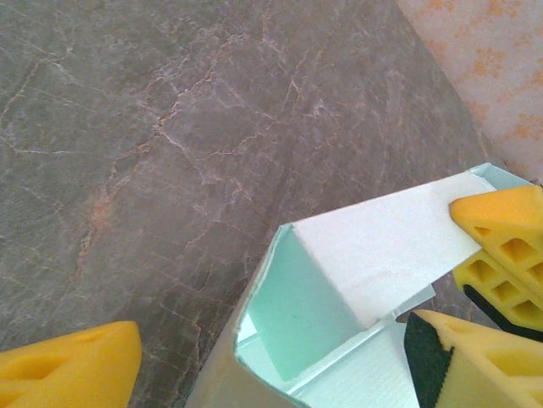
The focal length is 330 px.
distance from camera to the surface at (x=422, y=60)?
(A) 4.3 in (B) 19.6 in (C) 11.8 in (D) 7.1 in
B
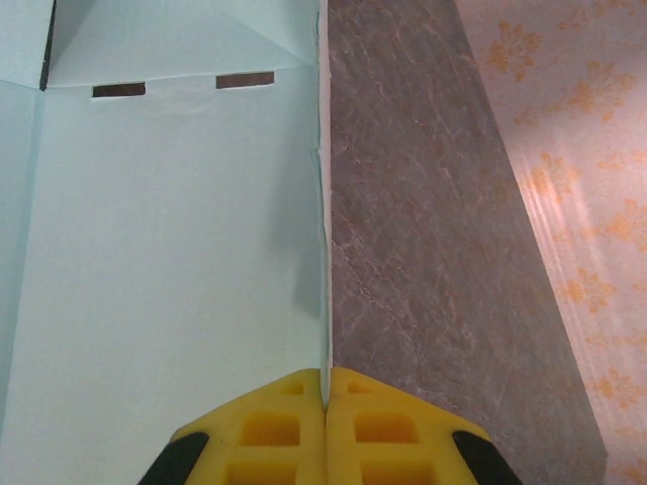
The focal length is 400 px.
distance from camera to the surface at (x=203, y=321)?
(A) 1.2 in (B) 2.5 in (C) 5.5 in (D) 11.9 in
C
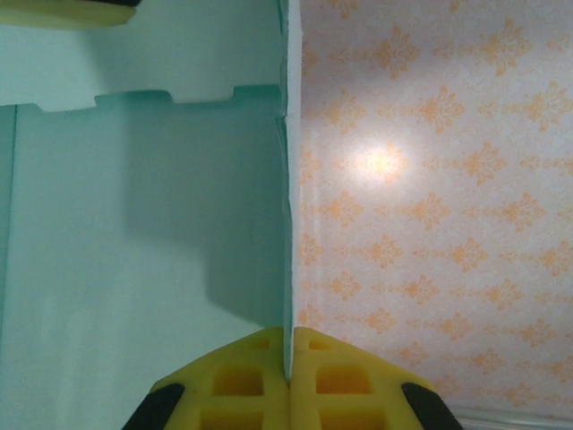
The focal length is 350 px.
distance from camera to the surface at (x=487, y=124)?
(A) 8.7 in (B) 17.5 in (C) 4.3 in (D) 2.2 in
B
